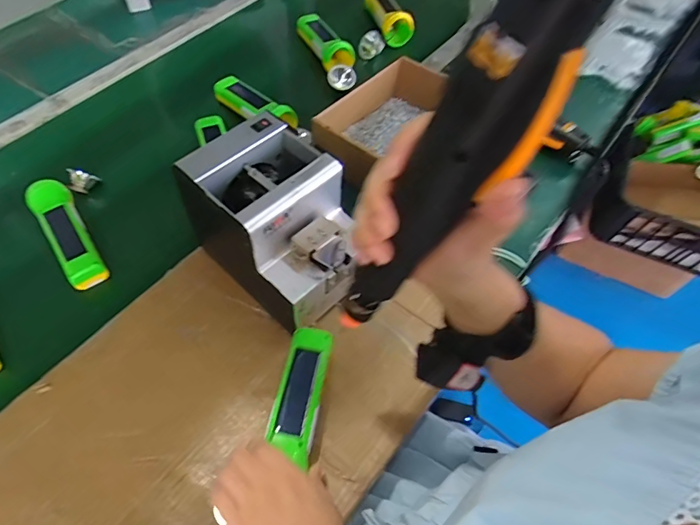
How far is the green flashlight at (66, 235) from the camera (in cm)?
55.7
